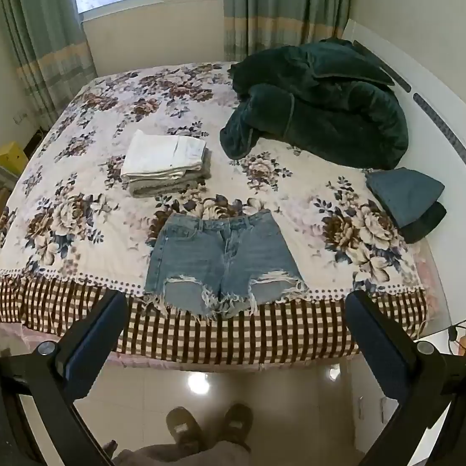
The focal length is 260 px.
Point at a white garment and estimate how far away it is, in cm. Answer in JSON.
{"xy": [152, 156], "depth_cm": 85.8}
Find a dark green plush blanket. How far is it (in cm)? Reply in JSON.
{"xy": [318, 96], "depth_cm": 95.3}
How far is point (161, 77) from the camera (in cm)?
147.0
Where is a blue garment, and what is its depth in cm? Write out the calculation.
Position in the image: (227, 266)
Edge pixels: (149, 267), (294, 261)
Apparent span = √((294 − 149)² + (267 − 261)²) = 145 px
True span ≈ 43.8 cm
Depth = focal length × true span / apparent span = 260 × 43.8 / 145 = 78.5 cm
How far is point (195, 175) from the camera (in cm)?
90.2
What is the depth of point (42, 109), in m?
1.793
